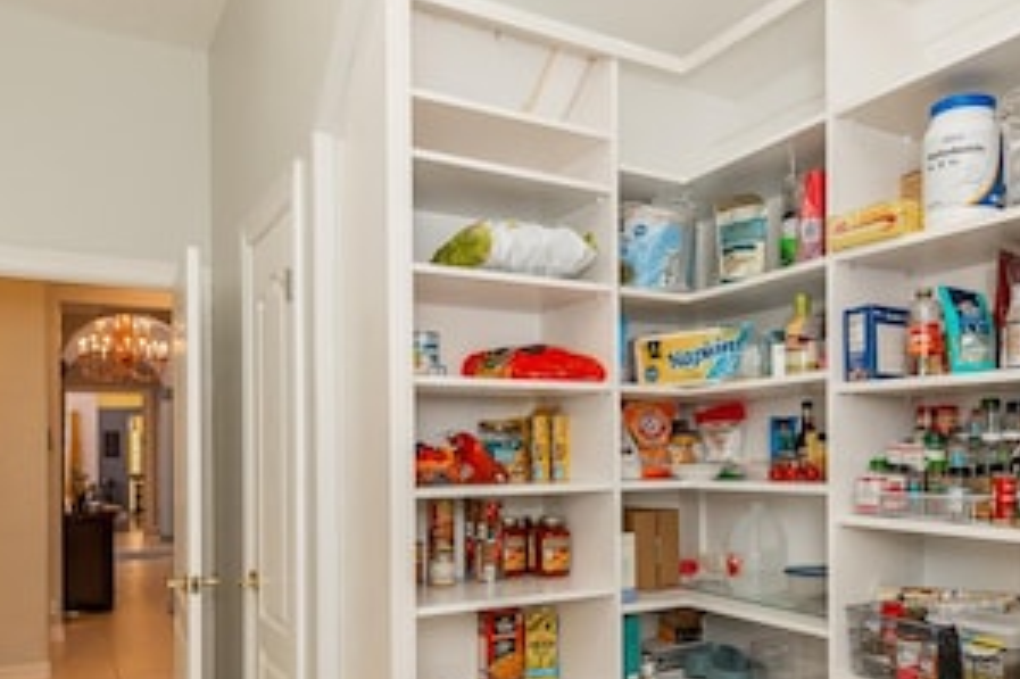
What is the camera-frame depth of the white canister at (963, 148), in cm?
173.7
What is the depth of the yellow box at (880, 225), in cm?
190.3
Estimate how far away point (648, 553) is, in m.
2.574
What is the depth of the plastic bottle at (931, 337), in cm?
185.4
